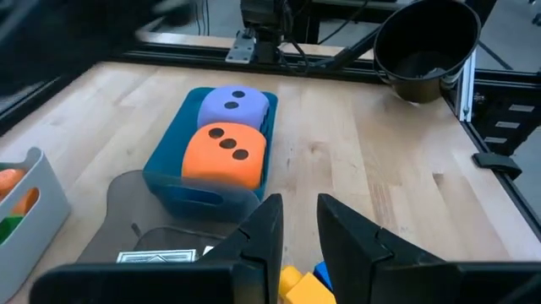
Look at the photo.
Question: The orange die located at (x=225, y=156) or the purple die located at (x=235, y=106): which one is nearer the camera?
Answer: The orange die

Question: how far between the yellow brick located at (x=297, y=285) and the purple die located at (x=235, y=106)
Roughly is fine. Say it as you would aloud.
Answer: Twenty-one centimetres

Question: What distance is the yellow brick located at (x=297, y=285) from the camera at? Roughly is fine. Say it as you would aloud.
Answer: Twenty-three centimetres

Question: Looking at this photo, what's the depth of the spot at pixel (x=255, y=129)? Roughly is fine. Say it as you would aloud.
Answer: Thirty-one centimetres

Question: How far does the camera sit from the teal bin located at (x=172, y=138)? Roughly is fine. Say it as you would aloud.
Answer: Thirty-one centimetres

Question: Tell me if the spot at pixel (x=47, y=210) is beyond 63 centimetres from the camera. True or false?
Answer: False

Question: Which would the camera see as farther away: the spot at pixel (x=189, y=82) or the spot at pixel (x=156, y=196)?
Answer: The spot at pixel (x=189, y=82)

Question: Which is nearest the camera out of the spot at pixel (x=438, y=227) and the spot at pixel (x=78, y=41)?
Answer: The spot at pixel (x=78, y=41)

